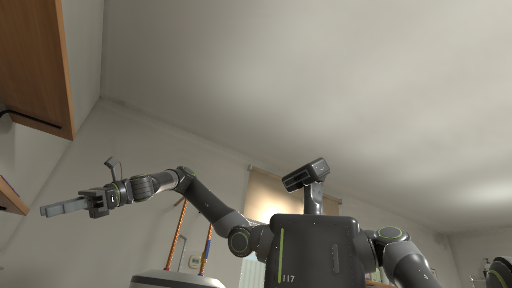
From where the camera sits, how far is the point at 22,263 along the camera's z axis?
1.324 metres

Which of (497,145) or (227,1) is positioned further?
(497,145)

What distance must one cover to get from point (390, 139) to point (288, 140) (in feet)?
2.608

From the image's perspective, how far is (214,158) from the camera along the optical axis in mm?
2203

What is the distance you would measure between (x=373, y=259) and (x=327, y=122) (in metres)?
1.262

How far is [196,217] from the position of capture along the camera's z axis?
74.91 inches

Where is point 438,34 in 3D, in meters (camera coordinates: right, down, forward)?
(0.885, -0.531, 1.191)

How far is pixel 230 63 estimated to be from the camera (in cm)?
148.9

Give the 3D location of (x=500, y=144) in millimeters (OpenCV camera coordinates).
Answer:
(1806, 4, 1814)

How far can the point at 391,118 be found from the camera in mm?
1722

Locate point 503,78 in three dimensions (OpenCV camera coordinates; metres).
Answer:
(1.360, -0.360, 1.350)

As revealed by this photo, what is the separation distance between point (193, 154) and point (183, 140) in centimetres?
15.0

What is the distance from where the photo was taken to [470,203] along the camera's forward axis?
2699mm

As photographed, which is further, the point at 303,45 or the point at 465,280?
the point at 465,280

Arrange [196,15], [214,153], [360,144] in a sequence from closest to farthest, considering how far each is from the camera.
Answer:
[196,15] < [360,144] < [214,153]

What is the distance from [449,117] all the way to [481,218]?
7.482ft

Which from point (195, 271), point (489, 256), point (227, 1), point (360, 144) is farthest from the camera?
point (489, 256)

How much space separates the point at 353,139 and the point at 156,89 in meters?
1.557

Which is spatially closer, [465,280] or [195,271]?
[195,271]

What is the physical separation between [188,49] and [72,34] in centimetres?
55.2

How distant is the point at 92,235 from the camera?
5.014ft

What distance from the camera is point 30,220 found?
1412mm

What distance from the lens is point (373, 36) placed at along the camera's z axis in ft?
4.063
